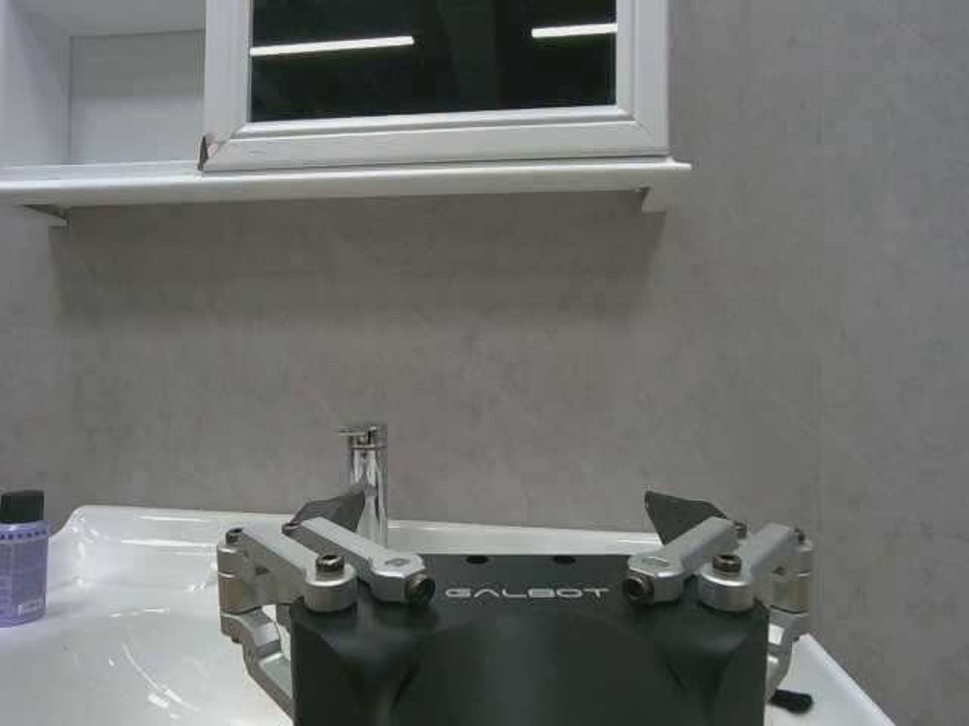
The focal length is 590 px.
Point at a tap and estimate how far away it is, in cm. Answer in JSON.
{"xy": [365, 437], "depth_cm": 60.8}
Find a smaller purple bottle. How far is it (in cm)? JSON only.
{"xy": [24, 533], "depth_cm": 55.5}
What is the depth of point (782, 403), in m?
0.644
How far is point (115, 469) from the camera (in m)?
0.750
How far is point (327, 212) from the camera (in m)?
0.716
